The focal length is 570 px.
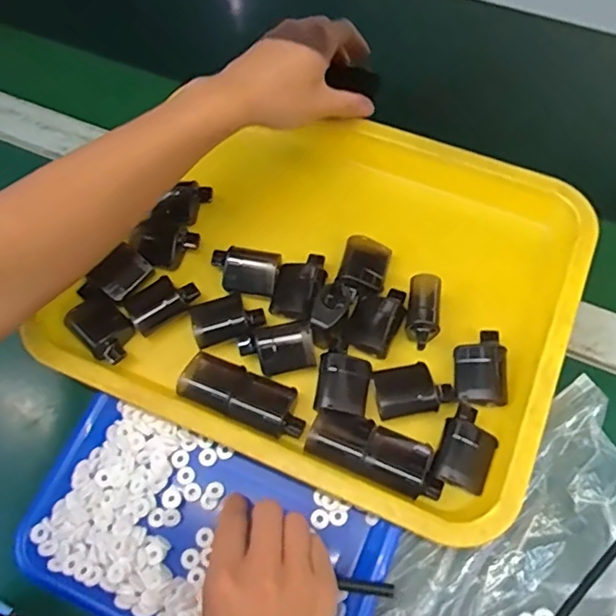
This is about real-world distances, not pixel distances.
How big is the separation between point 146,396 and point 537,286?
0.994 feet

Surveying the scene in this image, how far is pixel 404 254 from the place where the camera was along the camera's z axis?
47.3cm

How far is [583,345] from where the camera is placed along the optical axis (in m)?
0.470

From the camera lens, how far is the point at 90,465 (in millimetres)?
436

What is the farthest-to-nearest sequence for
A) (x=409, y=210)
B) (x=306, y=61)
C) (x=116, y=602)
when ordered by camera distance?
(x=409, y=210)
(x=306, y=61)
(x=116, y=602)

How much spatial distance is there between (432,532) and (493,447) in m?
0.078

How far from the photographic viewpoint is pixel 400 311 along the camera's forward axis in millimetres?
440

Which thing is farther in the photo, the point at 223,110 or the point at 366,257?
the point at 366,257

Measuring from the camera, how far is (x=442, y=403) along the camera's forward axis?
41.1 cm

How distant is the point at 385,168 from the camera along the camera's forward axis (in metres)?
0.486

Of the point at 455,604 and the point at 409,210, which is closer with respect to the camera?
the point at 455,604

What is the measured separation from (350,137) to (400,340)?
184 millimetres

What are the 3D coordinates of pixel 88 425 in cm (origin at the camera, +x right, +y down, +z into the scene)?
(-16.6, 8.9, 43.4)

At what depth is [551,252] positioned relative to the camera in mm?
443

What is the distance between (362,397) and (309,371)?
46mm

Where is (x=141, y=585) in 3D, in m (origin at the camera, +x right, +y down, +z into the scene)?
(-0.116, 0.193, 0.399)

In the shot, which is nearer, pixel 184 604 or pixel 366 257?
pixel 184 604

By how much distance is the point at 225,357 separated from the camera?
437mm

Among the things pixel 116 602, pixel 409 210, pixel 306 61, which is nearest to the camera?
pixel 116 602

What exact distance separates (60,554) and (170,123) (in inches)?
12.53

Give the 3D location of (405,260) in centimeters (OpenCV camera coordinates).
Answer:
(8.0, -3.9, 47.2)

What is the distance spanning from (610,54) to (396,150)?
273 millimetres

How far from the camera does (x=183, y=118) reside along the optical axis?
0.414m
